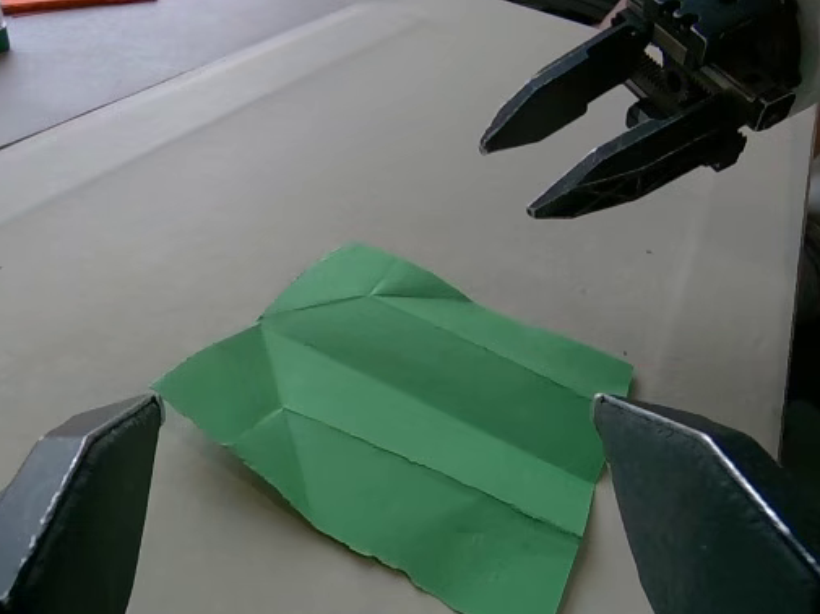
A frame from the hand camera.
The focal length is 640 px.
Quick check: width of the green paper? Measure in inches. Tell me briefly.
5.6 in wide.
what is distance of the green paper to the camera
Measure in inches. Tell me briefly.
Depth: 9.1 in.
